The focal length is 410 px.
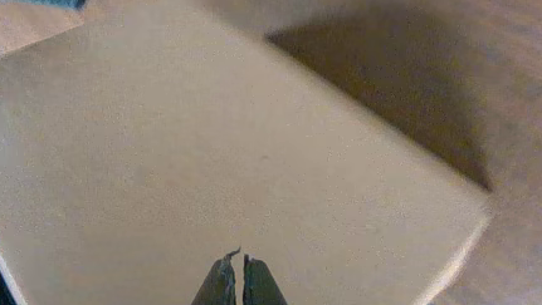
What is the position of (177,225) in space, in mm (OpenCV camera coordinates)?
(-33, 25, 143)

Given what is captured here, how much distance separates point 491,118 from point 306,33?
132mm

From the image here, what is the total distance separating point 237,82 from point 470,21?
0.148m

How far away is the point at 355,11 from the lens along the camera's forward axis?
10.85 inches

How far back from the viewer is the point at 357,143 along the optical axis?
0.168 metres

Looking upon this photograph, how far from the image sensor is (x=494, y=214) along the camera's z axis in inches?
9.31

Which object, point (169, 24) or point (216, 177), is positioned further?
point (169, 24)

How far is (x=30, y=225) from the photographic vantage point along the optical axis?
13.8 centimetres

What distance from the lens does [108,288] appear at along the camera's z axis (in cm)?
12.6

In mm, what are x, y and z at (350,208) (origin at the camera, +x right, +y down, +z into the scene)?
(28, 20, 148)

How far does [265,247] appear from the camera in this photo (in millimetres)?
137

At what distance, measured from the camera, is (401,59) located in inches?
10.27

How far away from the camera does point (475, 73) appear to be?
0.241 m

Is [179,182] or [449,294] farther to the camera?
[449,294]

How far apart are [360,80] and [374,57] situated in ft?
0.058

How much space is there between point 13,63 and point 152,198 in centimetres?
10.7

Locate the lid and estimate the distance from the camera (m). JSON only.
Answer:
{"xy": [169, 143], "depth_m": 0.166}

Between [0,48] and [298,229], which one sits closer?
[298,229]
